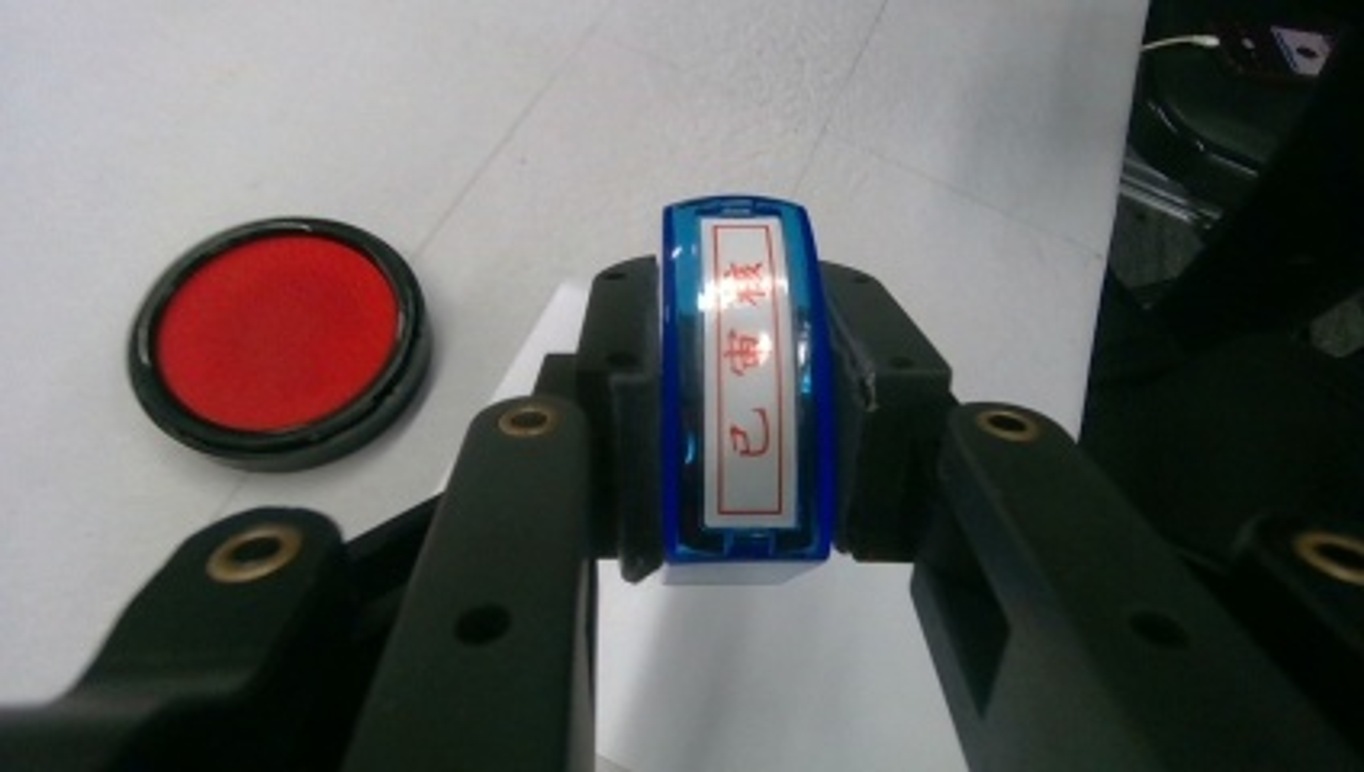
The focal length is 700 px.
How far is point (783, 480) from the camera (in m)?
0.092
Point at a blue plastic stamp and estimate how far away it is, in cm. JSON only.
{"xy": [744, 332], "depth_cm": 9.3}
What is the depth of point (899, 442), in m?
0.086
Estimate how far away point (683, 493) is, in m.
0.093
